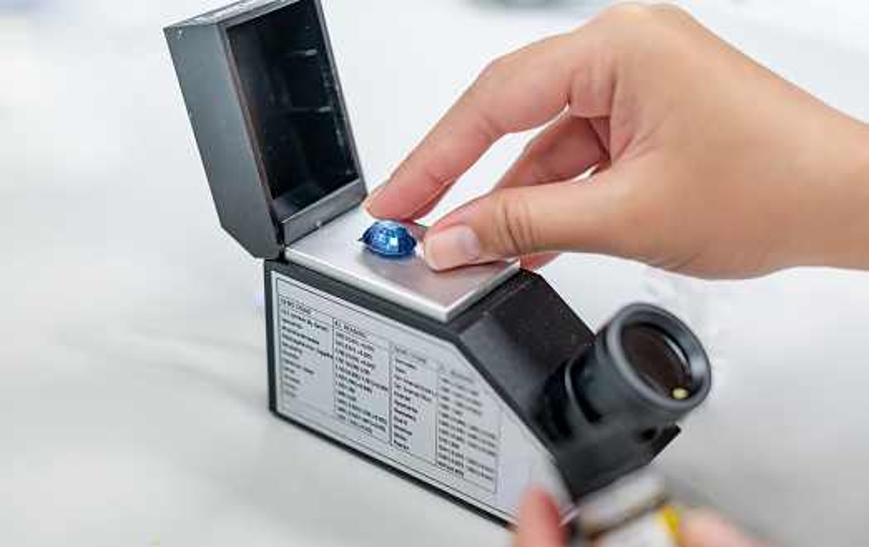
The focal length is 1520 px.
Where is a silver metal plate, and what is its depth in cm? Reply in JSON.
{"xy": [396, 271], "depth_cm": 44.0}
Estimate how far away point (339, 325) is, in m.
0.441
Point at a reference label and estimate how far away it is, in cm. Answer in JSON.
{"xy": [399, 399], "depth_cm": 43.9}
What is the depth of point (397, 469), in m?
0.453
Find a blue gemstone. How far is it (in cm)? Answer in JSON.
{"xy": [389, 240], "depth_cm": 44.6}
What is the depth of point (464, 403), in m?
0.424
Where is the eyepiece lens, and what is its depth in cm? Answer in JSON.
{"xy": [657, 359], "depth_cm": 40.2}
